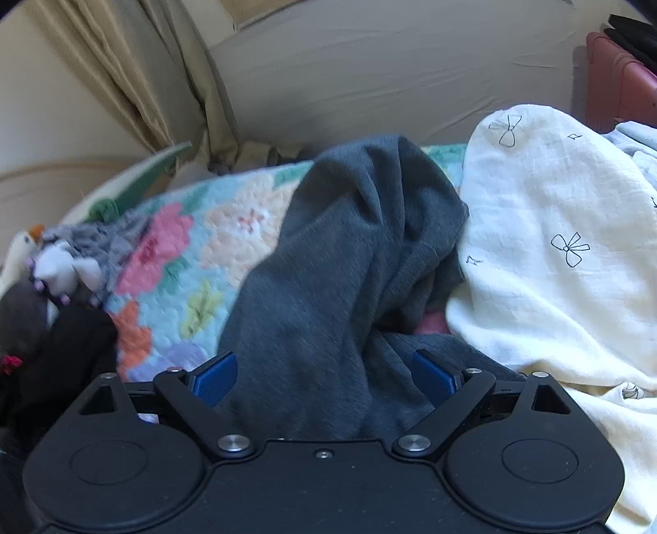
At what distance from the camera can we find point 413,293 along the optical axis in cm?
20.6

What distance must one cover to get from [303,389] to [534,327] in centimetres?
14.9

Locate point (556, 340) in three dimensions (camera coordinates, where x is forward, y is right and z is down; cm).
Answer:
(14.3, 14.0, 3.3)

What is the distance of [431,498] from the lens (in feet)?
0.14

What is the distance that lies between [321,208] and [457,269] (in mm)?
119

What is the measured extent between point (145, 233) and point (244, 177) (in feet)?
0.68

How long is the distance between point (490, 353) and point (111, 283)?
53.7 cm

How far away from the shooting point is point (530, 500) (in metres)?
0.03

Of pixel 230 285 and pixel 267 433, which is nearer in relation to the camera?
pixel 267 433

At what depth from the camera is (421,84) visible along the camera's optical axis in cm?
56.6

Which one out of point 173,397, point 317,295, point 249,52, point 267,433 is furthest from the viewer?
point 249,52

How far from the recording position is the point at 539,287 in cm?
17.3

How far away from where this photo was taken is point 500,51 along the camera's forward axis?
410 mm

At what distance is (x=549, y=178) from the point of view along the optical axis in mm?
183

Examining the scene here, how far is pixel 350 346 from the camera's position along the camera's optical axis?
180 millimetres

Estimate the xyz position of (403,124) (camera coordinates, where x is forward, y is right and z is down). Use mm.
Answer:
(682, 204, -408)

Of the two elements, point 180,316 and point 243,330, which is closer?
point 243,330

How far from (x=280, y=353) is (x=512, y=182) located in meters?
0.23

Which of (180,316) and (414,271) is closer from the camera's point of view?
(414,271)

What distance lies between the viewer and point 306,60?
0.59m

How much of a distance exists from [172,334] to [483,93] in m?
0.76

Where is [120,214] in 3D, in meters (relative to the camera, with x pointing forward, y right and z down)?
(0.512, -0.415, -0.145)

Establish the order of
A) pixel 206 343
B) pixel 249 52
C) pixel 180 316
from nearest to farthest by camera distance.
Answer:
pixel 206 343 < pixel 180 316 < pixel 249 52
